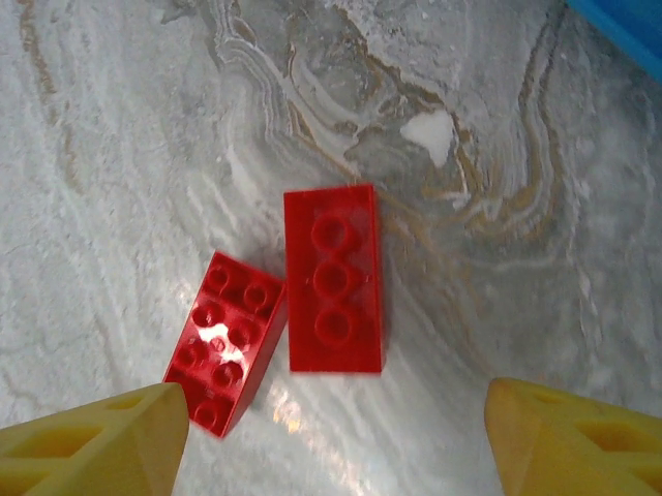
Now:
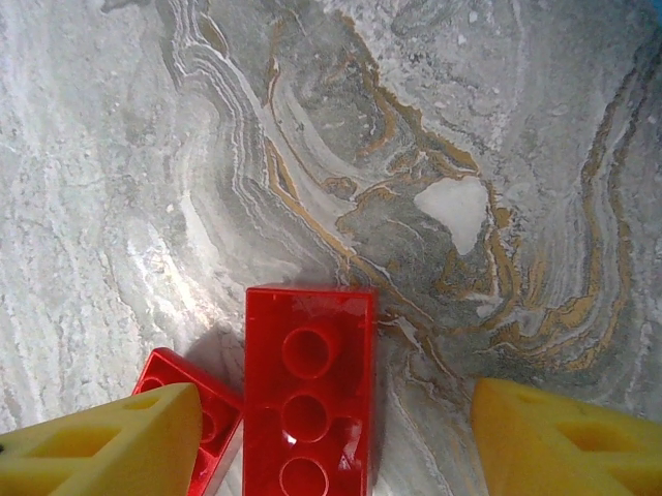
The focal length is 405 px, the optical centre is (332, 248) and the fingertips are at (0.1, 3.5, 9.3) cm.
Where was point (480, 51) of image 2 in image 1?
[438, 22]
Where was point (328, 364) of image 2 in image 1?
[346, 240]
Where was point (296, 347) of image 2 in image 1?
[321, 231]
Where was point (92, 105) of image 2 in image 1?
[156, 91]
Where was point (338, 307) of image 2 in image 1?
[350, 199]
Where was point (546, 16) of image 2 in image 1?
out of view
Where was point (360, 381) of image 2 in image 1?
[369, 252]
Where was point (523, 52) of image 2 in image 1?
[469, 19]
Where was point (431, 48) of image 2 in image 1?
[404, 23]
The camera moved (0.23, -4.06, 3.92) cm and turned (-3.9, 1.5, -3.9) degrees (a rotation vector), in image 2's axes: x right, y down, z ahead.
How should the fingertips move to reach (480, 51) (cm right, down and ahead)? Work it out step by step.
Same point in image 1: (438, 22)
Lens distortion: small
Without the rotation = (438, 22) rotated by (3.9, -1.5, 3.9) degrees = (447, -6)
Parallax in y = -6 - 51 = -57 px
Pixels from centre = -6 - 248 = -254 px
Depth = (focal length * move down - pixels from centre * move ahead) / parallax = (405 * (-4.06) - (-254) * 3.92) / (-57) = (-1644.3 - (-995.68)) / (-57) = -648.62 / (-57) = 11.4 cm
Right of the camera = (x - centre x) * depth / focal length = (480 - 332) * 11.4 / 405 = 4.2 cm
Down from the camera = (y - centre y) * depth / focal length = (51 - 248) * 11.4 / 405 = -5.5 cm
From the fingertips = (right, down, depth) - fingertips = (4.2, -5.5, 11.4) - (0.1, 3.5, 9.3) = (4.1, -9.0, 2.1) cm
Between the fingers? no
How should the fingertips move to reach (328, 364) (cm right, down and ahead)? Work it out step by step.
Same point in image 1: (346, 240)
Lens distortion: small
Without the rotation = (346, 240) rotated by (3.9, -1.5, 3.9) degrees = (337, 213)
Parallax in y = 213 - 364 = -151 px
Pixels from centre = 213 - 248 = -35 px
Depth = (focal length * move down - pixels from centre * move ahead) / parallax = (405 * (-4.06) - (-35) * 3.92) / (-151) = (-1644.3 - (-137.2)) / (-151) = -1507.1 / (-151) = 10.0 cm
Right of the camera = (x - centre x) * depth / focal length = (328 - 332) * 10.0 / 405 = -0.1 cm
Down from the camera = (y - centre y) * depth / focal length = (364 - 248) * 10.0 / 405 = 2.9 cm
From the fingertips = (right, down, depth) - fingertips = (-0.1, 2.9, 10.0) - (0.1, 3.5, 9.3) = (-0.2, -0.6, 0.7) cm
Between the fingers? maybe
